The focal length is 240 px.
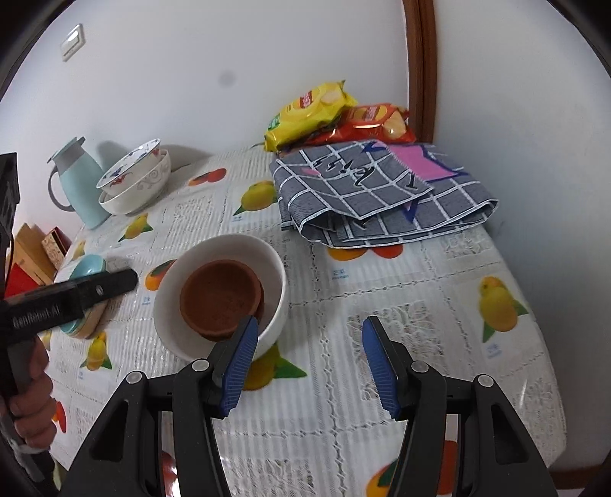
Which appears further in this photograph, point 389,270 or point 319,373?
point 389,270

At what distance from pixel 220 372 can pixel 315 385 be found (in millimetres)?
124

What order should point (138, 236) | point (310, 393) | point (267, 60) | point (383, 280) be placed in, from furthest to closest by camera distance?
point (267, 60) > point (138, 236) > point (383, 280) > point (310, 393)

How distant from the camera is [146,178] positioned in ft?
1.130

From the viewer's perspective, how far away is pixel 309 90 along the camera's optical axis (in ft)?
1.390

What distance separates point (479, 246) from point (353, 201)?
0.163m

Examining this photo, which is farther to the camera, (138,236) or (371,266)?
(138,236)

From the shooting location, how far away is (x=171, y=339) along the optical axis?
0.516ft

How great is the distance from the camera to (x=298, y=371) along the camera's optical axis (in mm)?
182

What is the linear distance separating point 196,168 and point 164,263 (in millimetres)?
281

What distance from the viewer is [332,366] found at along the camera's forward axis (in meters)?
0.181

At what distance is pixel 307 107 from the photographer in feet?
1.139

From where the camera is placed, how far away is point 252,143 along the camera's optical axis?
500mm

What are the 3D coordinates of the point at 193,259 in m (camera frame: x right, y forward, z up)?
(-0.112, 0.208, 0.002)

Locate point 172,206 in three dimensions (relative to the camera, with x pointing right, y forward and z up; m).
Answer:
(-0.250, 0.365, 0.099)

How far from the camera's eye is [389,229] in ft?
0.789

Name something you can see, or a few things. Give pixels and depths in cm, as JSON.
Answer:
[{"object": "brown bowl", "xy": [217, 294], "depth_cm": 18.5}]

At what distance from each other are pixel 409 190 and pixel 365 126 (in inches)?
6.59
